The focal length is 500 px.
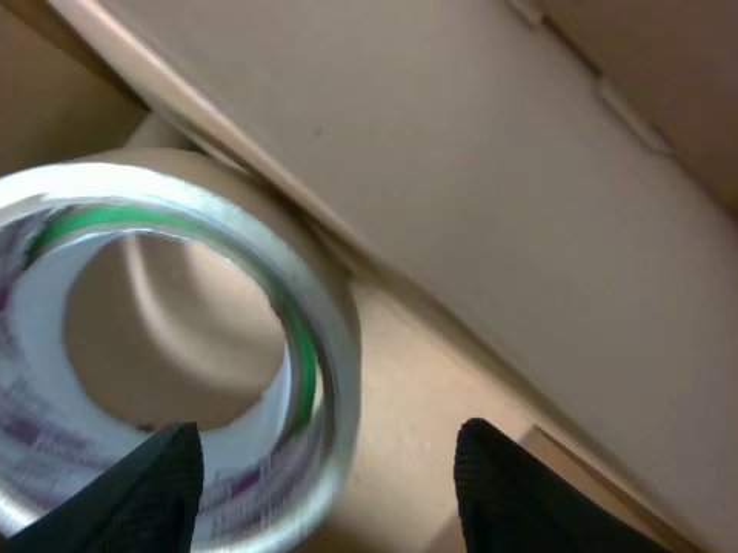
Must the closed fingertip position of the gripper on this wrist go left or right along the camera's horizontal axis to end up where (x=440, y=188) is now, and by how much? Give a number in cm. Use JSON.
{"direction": "right", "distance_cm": 2.2}

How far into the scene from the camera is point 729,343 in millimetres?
140

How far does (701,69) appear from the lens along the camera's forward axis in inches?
6.34

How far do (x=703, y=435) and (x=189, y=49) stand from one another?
132mm

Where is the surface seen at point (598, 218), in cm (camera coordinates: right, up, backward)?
(5.9, 1.5, -13.3)

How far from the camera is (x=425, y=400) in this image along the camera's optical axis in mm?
192

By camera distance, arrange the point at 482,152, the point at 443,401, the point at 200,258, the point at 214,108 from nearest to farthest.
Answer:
the point at 214,108, the point at 482,152, the point at 200,258, the point at 443,401

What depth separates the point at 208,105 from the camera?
2.98 inches

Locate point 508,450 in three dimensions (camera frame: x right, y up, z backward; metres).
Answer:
(0.021, -0.027, -0.078)

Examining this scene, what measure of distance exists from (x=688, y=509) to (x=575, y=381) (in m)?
0.035

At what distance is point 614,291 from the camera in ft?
0.402

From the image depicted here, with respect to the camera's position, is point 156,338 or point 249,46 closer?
point 249,46

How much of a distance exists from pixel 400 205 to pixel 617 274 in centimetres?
6.6

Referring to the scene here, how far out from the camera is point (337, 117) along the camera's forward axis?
0.092 m

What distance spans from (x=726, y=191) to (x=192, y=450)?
190mm

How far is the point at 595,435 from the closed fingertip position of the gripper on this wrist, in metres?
0.052

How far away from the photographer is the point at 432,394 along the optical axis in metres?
0.192

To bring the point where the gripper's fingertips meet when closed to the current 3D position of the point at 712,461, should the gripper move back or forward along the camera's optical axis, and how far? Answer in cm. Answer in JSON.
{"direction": "forward", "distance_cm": 2.1}

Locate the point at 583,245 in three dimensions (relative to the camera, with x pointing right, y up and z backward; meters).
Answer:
(0.051, 0.008, -0.124)

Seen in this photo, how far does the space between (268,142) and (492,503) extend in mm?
66

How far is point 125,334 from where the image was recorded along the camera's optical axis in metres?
0.165

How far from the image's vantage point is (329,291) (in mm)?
90

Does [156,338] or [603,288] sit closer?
[603,288]

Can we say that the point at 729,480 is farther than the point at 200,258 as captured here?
No

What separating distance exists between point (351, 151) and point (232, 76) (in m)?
0.024

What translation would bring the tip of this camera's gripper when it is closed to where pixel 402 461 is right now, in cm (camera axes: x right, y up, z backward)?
(2.1, -3.7, -9.9)

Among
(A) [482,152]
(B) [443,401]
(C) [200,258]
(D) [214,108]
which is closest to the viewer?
(D) [214,108]
